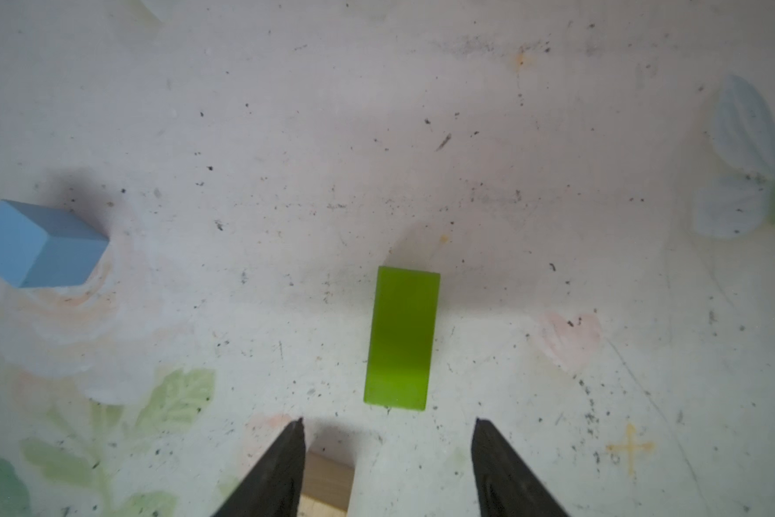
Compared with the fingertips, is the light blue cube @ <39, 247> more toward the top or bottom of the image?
top

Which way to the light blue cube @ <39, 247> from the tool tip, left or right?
left

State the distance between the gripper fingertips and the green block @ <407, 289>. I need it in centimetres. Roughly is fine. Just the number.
6

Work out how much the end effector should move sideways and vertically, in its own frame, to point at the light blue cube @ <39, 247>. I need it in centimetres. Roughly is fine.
16 left; 3 up

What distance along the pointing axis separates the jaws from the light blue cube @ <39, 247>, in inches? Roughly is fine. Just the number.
3

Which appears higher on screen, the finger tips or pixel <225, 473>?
the finger tips

